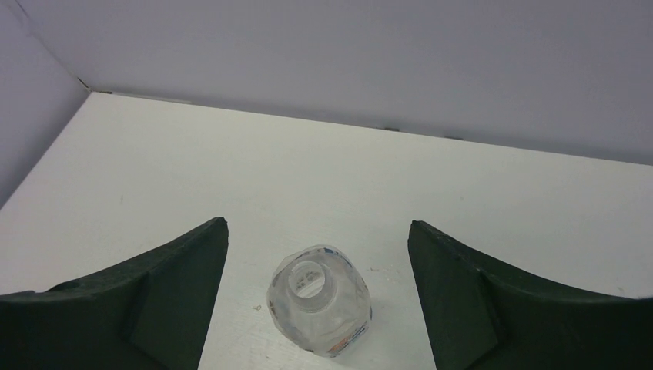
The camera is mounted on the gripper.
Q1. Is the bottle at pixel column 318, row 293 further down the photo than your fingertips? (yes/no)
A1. Yes

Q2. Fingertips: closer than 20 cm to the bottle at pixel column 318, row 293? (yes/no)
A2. Yes

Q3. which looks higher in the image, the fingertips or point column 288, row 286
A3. The fingertips

